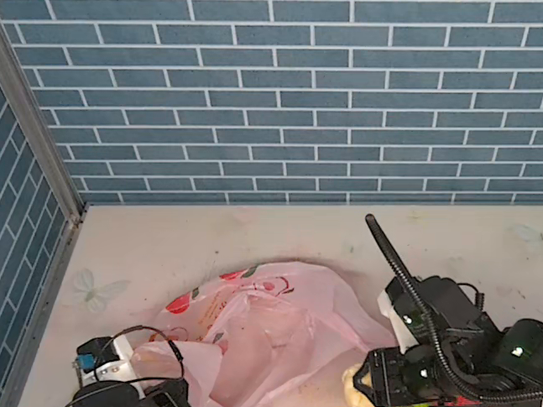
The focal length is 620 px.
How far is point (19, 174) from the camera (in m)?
1.078
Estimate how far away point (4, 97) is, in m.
1.036
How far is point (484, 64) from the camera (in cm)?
102.9
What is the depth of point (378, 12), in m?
0.955
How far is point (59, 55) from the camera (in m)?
1.014
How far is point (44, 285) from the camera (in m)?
1.168
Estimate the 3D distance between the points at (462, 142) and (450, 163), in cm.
5.3
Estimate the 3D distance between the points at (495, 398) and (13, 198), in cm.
90.4
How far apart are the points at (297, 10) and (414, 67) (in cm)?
21.4
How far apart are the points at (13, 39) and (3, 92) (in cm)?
9.4
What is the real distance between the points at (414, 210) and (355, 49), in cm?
35.5
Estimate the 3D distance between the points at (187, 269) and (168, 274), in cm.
3.5
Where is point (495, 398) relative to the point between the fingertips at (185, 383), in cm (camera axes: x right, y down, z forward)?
32.8, -3.1, -22.2
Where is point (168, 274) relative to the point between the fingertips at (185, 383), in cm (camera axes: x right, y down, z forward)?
-12.6, -12.6, 36.3
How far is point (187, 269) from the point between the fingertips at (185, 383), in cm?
40.7
